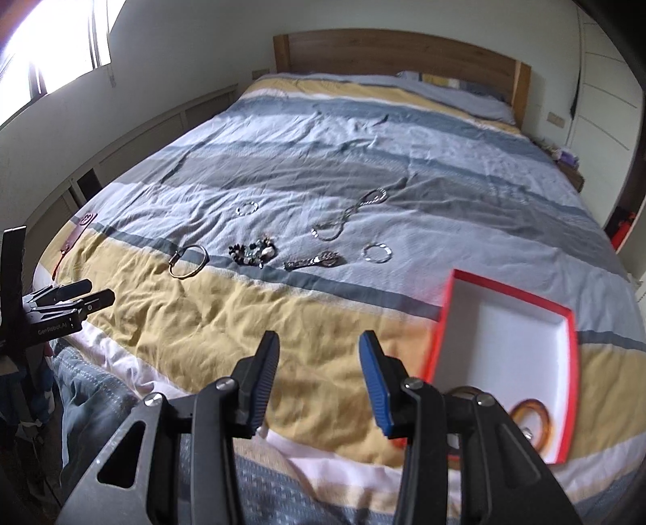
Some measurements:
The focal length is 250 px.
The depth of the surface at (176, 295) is 30.0 cm.
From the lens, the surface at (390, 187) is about 44.9 cm away.
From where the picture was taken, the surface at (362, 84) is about 109.4 cm away.
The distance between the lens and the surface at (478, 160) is 55.9 cm.
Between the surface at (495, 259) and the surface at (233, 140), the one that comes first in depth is the surface at (495, 259).
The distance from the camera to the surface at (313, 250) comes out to 34.6 cm.
